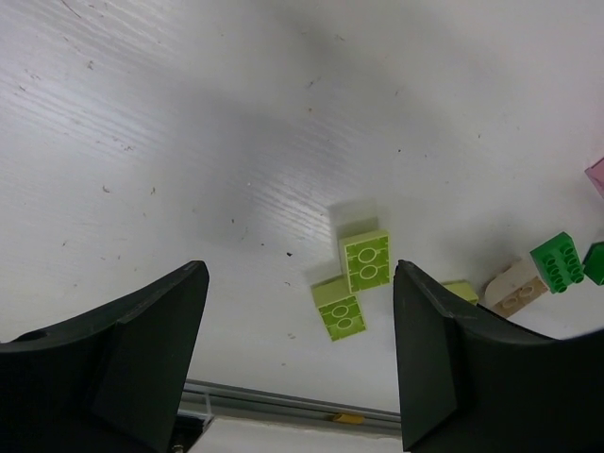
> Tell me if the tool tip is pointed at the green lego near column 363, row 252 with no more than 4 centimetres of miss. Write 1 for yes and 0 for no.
0
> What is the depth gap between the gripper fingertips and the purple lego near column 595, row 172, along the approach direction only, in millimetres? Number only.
122
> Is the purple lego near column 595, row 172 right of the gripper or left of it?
right
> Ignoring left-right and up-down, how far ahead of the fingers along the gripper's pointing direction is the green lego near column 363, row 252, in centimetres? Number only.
6.6
